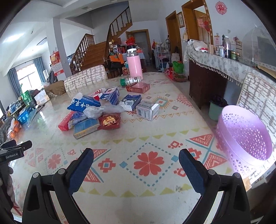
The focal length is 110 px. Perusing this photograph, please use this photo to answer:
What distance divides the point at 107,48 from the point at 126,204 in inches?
132.43

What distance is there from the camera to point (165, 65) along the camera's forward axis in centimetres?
347.2

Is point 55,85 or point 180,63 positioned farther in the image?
point 180,63

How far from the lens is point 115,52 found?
99.43 inches

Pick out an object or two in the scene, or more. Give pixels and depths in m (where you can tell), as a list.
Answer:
- white carton [147,110]: 0.262 m
- green-capped jar [131,81]: 0.494 m
- purple perforated basket [245,136]
- pink bottle [134,66]: 0.504 m

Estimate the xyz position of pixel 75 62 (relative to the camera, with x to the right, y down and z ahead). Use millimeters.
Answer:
(-2176, -2043, 2964)

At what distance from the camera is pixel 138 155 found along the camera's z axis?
199mm

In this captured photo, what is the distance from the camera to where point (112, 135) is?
25.6 centimetres

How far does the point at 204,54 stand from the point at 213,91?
600 millimetres

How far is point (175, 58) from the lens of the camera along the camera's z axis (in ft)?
9.921

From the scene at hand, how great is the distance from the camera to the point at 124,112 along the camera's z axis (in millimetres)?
329

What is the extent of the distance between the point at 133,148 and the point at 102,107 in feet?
0.460

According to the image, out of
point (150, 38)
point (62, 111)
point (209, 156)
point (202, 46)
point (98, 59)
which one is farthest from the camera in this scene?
point (150, 38)

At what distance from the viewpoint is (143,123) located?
0.899ft

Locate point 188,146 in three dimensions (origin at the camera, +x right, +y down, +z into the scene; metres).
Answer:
(0.107, 0.057, 0.190)

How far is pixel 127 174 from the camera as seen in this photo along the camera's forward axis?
0.554 ft

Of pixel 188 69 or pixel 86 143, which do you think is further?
pixel 188 69

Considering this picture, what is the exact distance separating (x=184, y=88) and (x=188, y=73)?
0.710 metres
